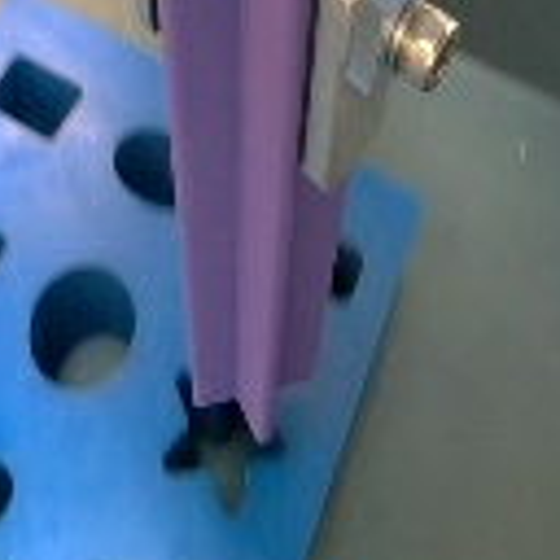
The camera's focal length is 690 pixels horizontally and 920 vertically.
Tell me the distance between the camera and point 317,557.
296 mm

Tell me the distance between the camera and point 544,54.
394 mm

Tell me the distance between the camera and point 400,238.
302 mm

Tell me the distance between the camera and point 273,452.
260 mm

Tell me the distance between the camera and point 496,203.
375 mm

